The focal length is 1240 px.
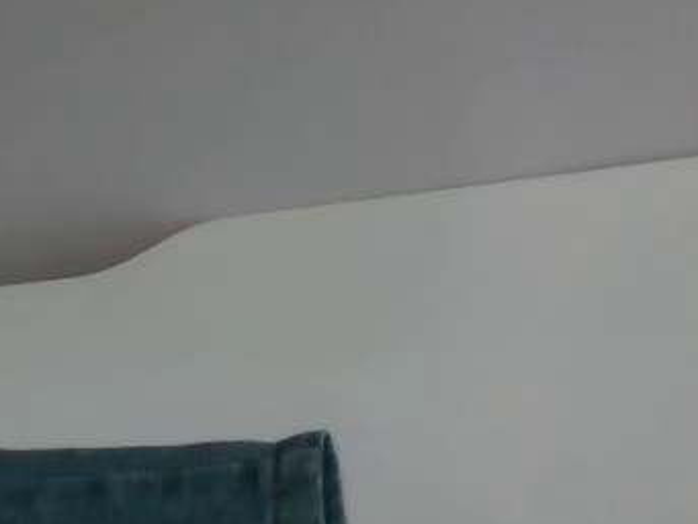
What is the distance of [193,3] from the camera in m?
0.424

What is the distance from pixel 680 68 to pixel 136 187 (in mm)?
212

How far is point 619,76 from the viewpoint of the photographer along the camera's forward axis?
46.3 centimetres

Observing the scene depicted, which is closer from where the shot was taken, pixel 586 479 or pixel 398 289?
pixel 586 479

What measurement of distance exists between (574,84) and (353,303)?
0.114m

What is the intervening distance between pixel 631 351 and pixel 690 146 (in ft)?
0.322

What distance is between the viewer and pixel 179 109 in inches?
18.35

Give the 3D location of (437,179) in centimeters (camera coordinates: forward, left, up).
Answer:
(50.8, -3.5, 3.3)

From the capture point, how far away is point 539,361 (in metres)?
0.447

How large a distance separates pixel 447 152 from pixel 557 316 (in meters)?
0.081

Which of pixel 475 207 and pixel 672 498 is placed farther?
pixel 475 207

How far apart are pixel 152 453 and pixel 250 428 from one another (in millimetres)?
37

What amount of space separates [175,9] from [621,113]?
17.2 centimetres

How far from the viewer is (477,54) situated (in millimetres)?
449

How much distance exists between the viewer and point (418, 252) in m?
0.494

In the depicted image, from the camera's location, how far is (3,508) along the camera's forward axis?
44.0cm

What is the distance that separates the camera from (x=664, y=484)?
0.404 metres

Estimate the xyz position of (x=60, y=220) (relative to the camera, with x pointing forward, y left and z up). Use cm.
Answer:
(51.9, 12.2, 1.8)

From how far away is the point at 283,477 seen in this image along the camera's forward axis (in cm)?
42.6

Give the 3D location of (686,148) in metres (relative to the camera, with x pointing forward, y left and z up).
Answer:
(0.498, -0.130, 0.043)
